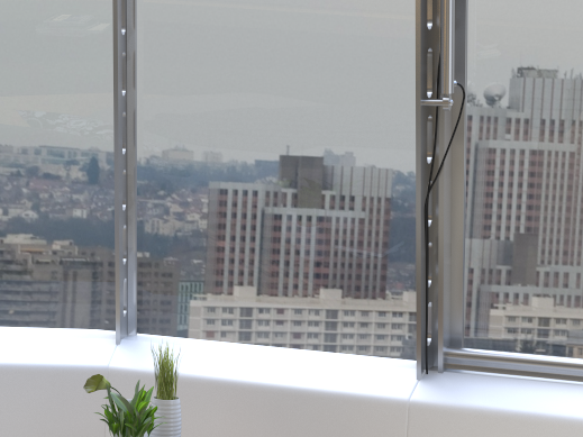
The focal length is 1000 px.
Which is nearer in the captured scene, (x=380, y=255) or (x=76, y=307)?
(x=380, y=255)

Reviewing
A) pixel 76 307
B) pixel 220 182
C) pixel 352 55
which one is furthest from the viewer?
pixel 76 307

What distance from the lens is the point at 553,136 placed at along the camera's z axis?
14.6ft

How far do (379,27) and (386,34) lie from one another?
47 mm

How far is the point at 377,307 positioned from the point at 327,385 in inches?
21.6

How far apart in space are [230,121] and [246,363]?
3.94 ft

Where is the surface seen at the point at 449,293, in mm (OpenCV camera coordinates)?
(756, 360, 4743)

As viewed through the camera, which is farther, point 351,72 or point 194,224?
point 194,224

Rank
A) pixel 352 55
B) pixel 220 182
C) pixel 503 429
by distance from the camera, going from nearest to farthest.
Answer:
1. pixel 503 429
2. pixel 352 55
3. pixel 220 182

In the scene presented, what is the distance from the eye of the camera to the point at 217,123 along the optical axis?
197 inches

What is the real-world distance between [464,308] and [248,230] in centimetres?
116

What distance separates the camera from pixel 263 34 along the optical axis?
15.7ft

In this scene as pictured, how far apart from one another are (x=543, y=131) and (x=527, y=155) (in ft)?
0.42

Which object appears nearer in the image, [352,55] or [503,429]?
[503,429]

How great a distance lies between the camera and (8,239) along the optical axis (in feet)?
17.2

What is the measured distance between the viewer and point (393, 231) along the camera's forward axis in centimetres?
483

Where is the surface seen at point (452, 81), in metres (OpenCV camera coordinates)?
(0.68, -0.58, 4.26)

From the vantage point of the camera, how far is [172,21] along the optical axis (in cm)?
494

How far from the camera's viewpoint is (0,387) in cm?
486

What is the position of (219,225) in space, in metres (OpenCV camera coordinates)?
(-0.37, 0.04, 5.15)

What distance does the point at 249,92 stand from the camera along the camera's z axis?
4899 millimetres

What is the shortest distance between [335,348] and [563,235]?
1.30m

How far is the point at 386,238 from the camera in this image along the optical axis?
4.86 meters
